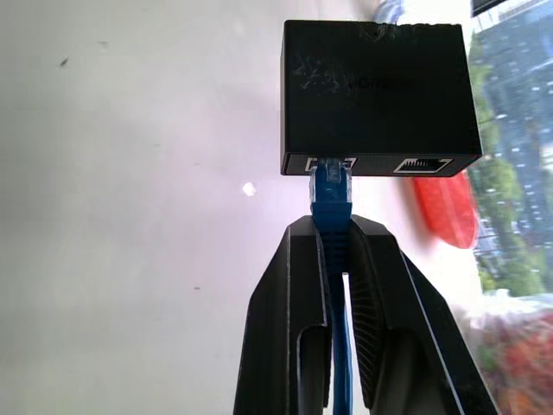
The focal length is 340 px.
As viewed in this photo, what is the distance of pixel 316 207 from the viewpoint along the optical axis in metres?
0.090

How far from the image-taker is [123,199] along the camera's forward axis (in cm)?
12.8

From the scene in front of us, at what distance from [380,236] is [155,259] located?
89 millimetres

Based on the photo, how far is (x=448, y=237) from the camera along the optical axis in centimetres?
38.6

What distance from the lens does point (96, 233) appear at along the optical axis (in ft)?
0.389

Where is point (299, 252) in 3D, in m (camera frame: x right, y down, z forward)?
(0.006, 0.010, 0.075)

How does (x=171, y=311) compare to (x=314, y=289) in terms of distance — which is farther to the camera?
(x=171, y=311)

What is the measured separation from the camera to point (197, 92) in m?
0.169

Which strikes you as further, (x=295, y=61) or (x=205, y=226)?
(x=205, y=226)

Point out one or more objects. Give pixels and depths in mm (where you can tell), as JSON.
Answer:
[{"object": "small black box", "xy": [377, 96], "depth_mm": 93}, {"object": "soft cable", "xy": [333, 194]}]

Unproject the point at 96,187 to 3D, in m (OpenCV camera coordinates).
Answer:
(-0.063, -0.007, 0.122)

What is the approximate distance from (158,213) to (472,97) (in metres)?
0.115

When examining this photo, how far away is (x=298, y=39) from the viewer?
9.5cm

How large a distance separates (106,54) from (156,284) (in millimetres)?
94

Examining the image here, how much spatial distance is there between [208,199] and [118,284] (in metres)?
0.055

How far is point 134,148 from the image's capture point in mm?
136

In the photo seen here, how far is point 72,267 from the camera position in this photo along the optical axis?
4.36 inches
